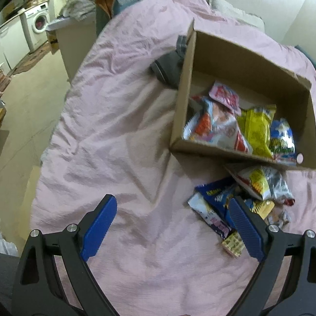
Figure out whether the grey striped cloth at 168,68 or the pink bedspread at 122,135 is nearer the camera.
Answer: pink bedspread
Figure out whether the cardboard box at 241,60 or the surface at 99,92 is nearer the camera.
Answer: cardboard box at 241,60
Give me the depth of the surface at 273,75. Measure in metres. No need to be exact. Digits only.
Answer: 0.19
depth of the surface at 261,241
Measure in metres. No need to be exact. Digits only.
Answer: 0.05
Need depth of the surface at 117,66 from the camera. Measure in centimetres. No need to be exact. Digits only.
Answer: 30
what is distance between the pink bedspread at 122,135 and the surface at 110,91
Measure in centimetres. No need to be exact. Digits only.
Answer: 11
